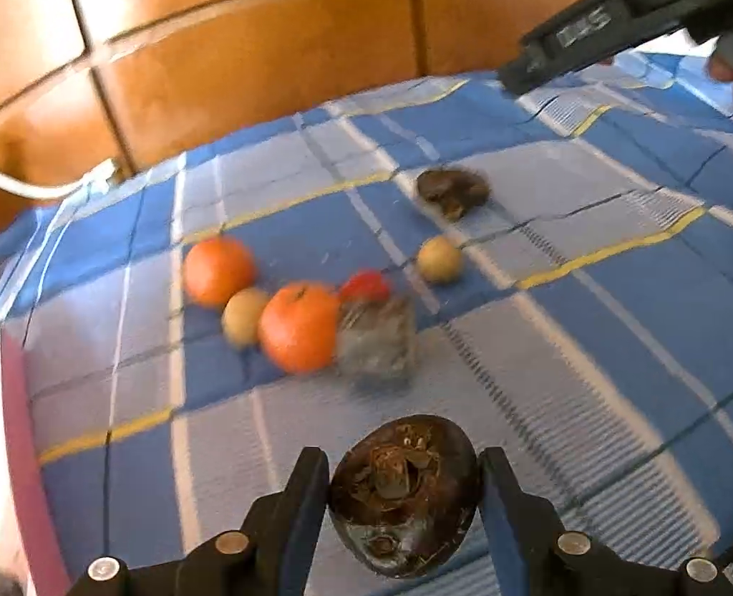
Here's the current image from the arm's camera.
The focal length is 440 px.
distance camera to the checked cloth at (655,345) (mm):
169
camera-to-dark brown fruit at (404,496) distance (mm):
98
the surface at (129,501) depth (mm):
151
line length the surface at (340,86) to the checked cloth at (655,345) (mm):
475
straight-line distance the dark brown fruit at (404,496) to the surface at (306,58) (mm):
510
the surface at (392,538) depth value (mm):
95
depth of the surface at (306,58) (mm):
471
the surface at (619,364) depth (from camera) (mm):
165
